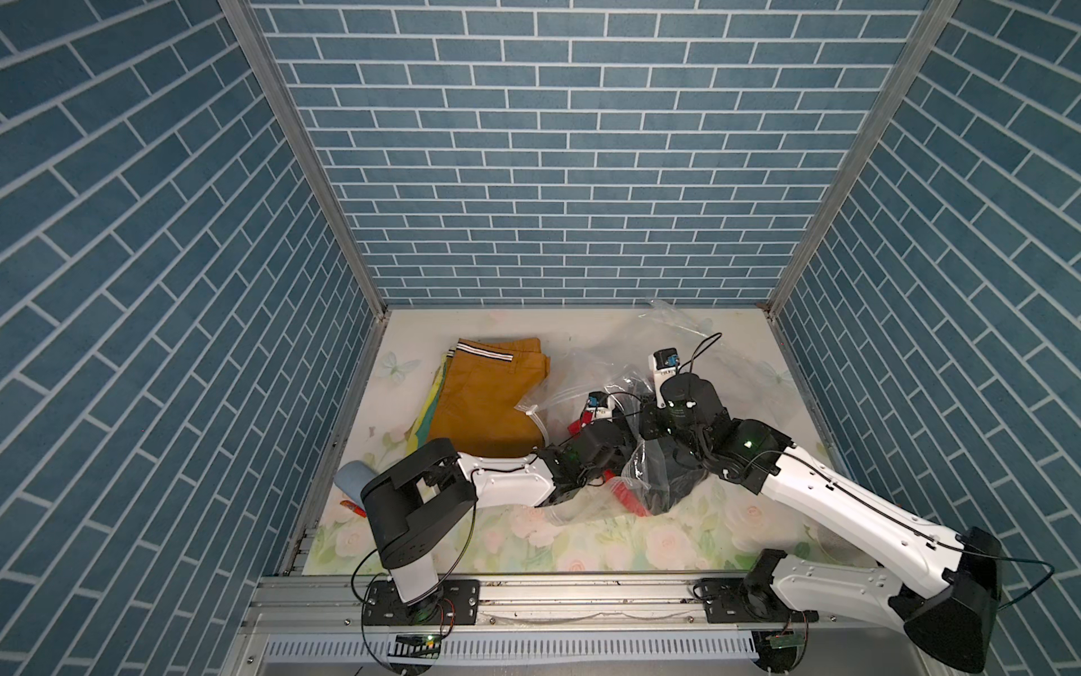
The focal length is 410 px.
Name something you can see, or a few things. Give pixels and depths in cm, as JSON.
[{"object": "dark green garment", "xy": [421, 440], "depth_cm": 87.4}, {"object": "aluminium base rail", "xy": [529, 626], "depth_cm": 73.1}]
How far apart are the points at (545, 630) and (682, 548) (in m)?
0.301
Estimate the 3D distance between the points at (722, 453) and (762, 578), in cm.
28.0
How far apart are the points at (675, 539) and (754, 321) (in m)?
0.690
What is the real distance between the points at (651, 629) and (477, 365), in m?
0.608
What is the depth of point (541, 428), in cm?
79.7
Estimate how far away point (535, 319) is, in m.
1.214
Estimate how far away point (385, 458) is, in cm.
93.1
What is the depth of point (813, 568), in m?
0.605
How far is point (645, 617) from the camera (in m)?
0.738
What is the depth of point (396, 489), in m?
0.477
